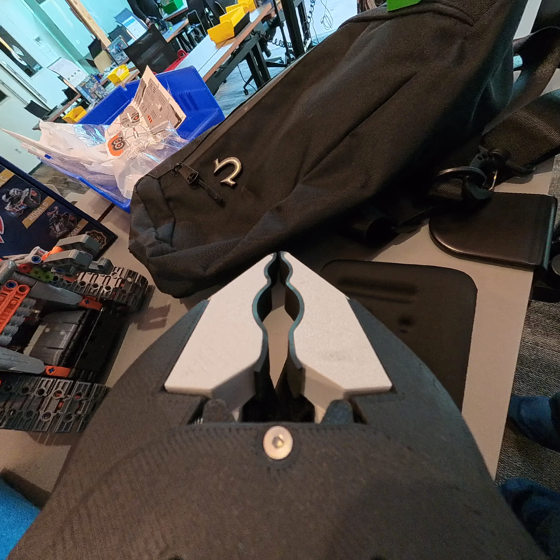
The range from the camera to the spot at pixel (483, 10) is 14.0 cm.
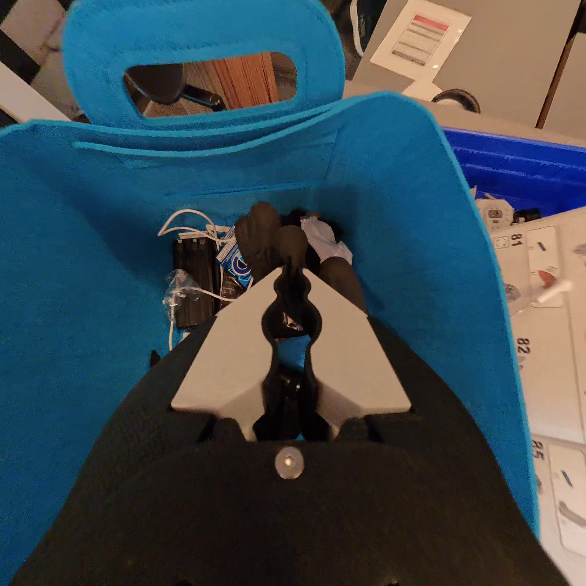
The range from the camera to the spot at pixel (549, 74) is 75.6 cm.
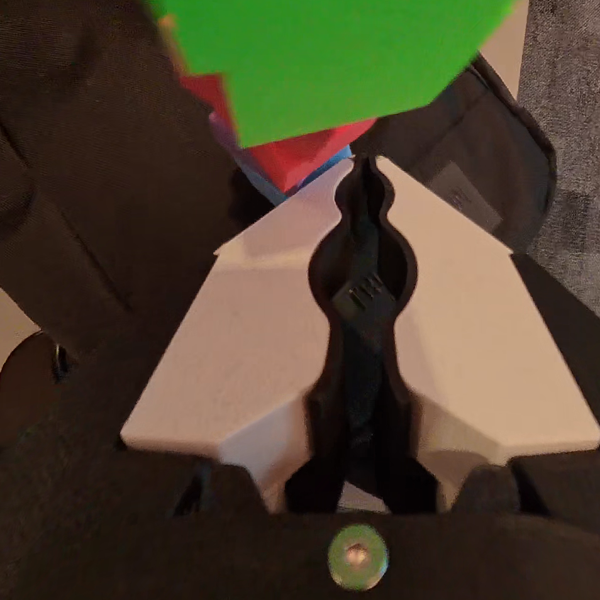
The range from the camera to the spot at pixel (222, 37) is 4.8 cm.
